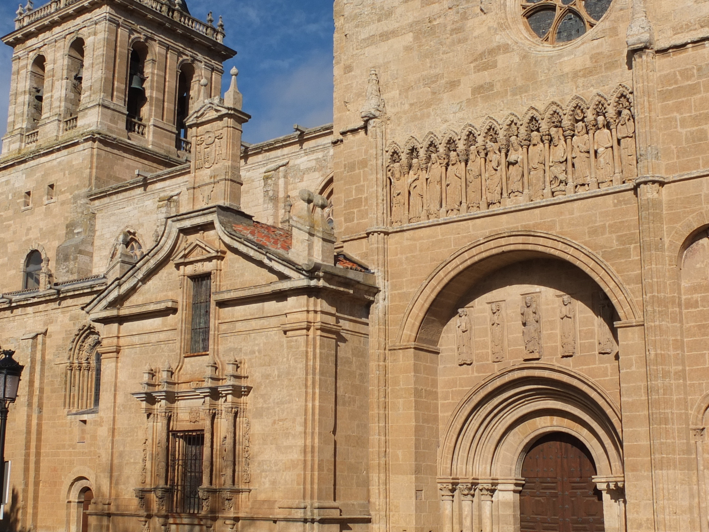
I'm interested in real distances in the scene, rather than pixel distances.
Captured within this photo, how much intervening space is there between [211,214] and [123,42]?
71.7 ft

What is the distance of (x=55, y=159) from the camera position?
129 feet

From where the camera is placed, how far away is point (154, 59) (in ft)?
134

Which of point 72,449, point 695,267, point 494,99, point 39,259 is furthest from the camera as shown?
point 39,259

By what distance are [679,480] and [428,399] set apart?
17.8 ft

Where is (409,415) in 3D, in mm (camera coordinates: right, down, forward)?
(1051, 2894, 18848)

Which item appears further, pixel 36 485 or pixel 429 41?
pixel 36 485

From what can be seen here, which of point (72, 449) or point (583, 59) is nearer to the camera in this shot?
point (583, 59)

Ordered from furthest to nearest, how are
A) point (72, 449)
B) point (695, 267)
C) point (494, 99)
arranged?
point (72, 449) > point (494, 99) > point (695, 267)

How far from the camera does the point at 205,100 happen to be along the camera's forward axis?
71.7 ft

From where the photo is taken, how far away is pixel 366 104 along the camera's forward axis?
20672 mm

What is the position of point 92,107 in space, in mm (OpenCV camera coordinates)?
(-10344, -6246, 38392)

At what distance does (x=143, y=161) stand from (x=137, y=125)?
1624 millimetres

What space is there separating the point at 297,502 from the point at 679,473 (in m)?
6.60

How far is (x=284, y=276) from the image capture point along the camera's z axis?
18773mm

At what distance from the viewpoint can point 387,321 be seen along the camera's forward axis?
19.6 m

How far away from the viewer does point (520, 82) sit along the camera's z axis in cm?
1880

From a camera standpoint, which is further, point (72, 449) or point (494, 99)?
point (72, 449)

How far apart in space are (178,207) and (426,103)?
1239cm

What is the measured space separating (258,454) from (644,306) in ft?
25.0

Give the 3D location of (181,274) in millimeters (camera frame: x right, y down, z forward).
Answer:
(-3705, 189, 20757)

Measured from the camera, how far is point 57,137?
3965cm

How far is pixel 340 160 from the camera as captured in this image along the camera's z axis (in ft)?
68.5
